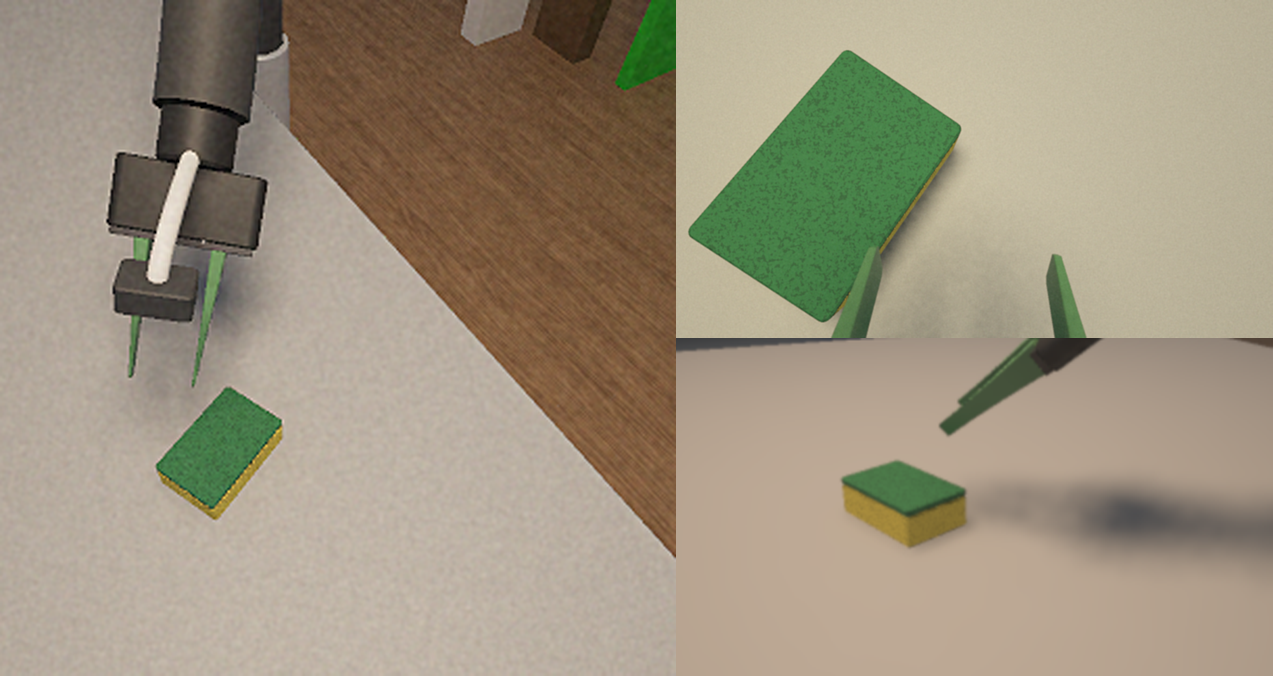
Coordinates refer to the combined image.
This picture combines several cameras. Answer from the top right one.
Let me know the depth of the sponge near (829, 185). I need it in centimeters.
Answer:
Approx. 14.6 centimeters
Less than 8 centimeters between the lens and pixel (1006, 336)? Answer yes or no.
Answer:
No
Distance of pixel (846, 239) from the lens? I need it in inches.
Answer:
Approx. 5.6 inches
